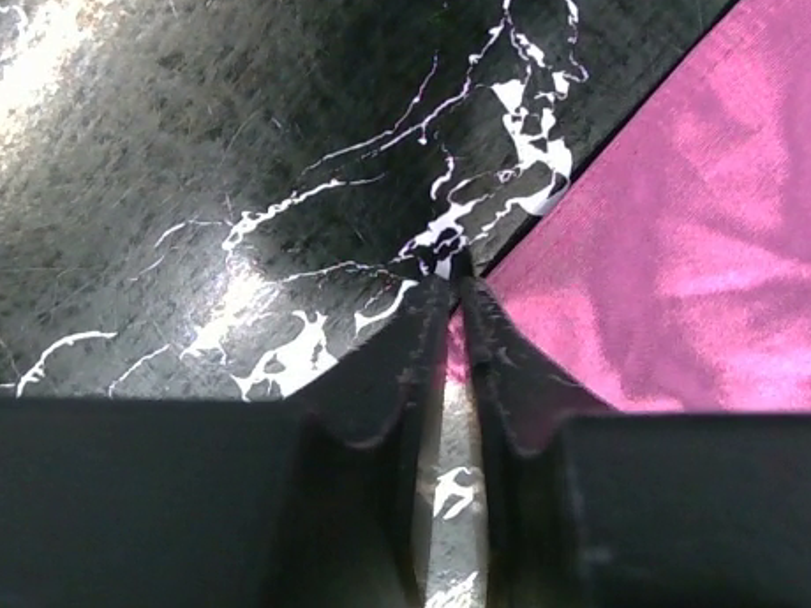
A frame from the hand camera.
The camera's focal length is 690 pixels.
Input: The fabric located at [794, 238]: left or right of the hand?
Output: right
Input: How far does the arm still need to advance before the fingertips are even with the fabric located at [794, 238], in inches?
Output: 0.7 in
